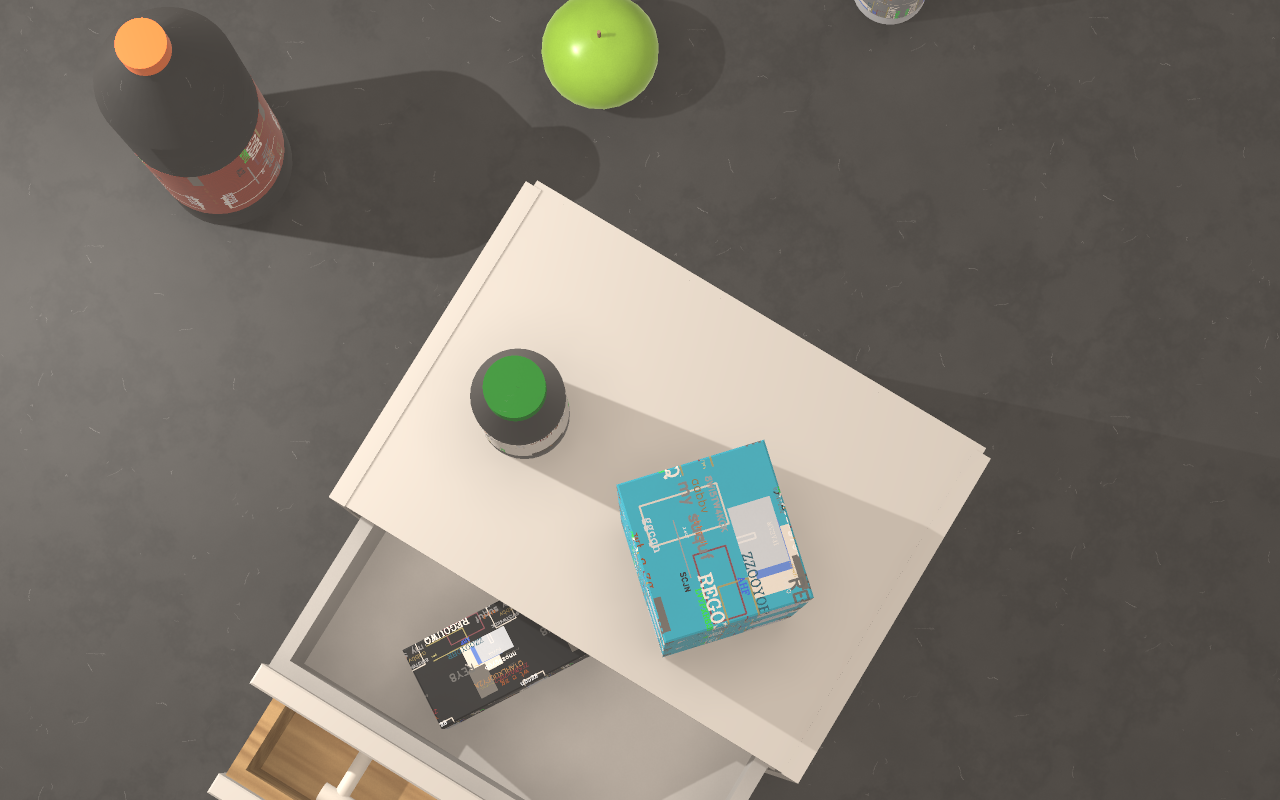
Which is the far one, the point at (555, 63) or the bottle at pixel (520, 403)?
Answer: point at (555, 63)
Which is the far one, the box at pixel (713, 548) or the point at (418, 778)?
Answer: point at (418, 778)
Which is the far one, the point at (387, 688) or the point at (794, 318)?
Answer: point at (794, 318)
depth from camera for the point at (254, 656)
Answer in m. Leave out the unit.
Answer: 1.74
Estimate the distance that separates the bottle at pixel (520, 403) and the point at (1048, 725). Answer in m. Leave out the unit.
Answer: 0.64
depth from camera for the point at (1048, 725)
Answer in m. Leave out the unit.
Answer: 1.73
